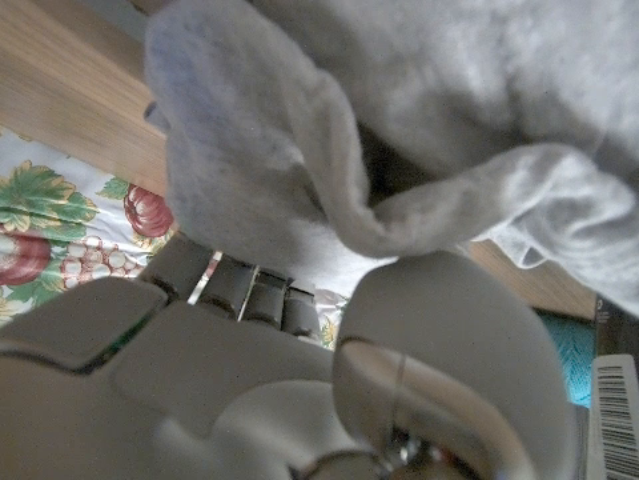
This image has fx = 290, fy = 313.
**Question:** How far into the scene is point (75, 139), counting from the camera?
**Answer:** 24.8 cm

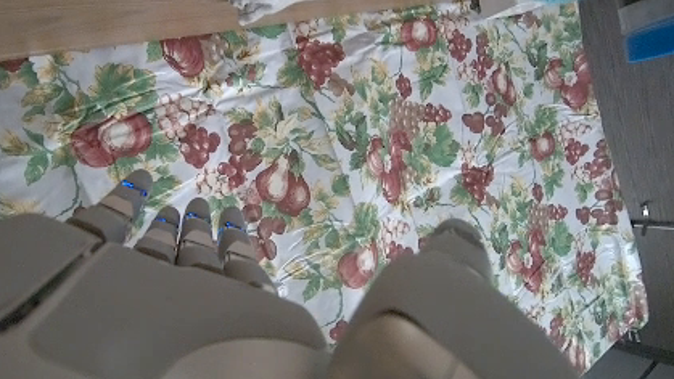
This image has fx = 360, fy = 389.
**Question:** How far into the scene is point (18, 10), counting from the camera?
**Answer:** 26.0 cm

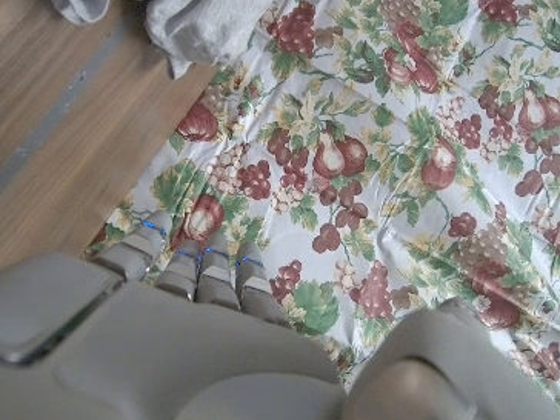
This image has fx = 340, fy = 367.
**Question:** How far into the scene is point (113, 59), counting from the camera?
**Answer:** 26.1 cm

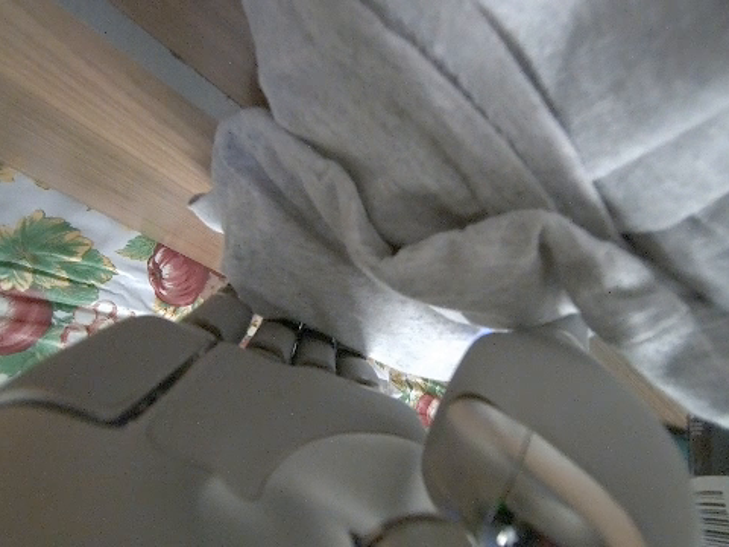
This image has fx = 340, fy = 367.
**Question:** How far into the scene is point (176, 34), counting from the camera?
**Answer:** 11.0 cm

